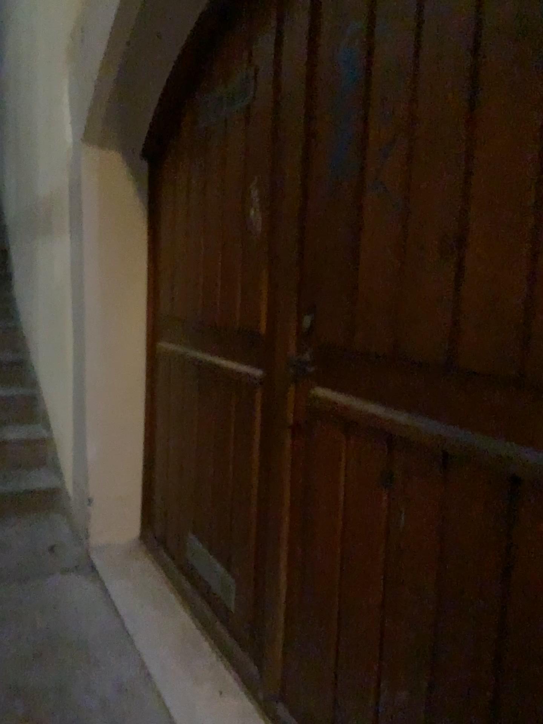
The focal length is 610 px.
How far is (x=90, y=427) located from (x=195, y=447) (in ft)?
2.07

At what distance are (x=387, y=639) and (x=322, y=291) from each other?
76cm

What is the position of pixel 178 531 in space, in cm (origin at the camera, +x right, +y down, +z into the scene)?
(-35, 68, 233)

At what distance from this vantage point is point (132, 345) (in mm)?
2570

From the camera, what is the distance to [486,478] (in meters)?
1.00

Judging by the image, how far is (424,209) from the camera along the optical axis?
1.13 metres

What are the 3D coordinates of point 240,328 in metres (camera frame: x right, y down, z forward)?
(-0.09, -0.08, 1.85)

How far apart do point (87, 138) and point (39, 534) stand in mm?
1754

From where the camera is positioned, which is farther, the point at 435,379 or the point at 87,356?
the point at 87,356

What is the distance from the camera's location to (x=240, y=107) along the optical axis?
5.93 feet

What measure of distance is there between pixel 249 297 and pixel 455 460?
0.90 metres

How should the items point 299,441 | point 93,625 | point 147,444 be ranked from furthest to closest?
point 147,444 → point 93,625 → point 299,441

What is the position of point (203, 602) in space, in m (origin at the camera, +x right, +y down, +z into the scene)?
(-0.23, 0.85, 2.09)

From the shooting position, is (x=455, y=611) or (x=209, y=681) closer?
(x=455, y=611)

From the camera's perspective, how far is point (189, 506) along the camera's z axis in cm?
224

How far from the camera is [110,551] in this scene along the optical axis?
2611 mm

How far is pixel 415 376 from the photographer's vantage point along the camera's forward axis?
1.17 metres

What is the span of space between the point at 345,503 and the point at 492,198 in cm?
72

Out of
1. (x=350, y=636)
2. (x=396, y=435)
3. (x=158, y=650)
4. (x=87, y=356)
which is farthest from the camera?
(x=87, y=356)

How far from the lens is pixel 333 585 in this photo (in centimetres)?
140

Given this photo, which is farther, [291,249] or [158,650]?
[158,650]

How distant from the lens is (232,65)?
6.09 feet

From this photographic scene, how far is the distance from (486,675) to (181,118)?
1987 mm
